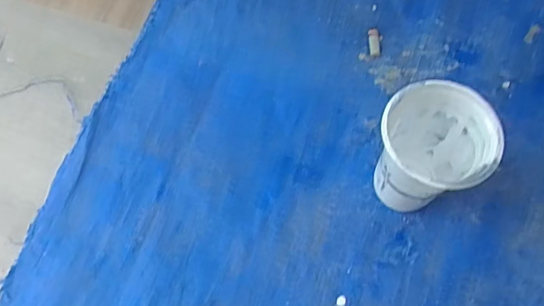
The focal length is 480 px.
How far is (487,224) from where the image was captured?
1.480 feet

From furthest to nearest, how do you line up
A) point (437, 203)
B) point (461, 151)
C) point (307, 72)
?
point (307, 72) > point (437, 203) > point (461, 151)

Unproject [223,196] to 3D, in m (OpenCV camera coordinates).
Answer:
(-0.048, 0.043, 0.474)

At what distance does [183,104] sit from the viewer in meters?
0.51

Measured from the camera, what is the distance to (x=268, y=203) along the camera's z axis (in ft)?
1.54

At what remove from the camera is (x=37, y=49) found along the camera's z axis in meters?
0.55

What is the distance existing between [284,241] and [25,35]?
1.256 ft

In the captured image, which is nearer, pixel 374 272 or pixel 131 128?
pixel 374 272

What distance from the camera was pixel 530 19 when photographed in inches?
20.95

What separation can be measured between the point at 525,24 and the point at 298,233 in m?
0.34

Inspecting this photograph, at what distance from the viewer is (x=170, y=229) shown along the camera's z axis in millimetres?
464

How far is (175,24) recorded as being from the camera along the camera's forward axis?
540 mm

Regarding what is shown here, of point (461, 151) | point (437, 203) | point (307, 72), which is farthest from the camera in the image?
point (307, 72)

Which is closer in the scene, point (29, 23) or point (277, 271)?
point (277, 271)

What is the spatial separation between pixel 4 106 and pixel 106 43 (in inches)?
5.08

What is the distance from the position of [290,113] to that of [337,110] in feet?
0.16

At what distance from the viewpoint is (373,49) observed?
526 mm

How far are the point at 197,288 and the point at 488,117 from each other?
0.29m

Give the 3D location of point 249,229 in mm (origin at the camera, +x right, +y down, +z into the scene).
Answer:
(-22, 73, 462)

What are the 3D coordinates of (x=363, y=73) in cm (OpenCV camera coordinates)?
(9.9, -8.6, 51.9)

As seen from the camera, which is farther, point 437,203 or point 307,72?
point 307,72

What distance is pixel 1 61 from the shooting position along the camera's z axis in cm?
54.4

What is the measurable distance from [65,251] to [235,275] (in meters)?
0.17
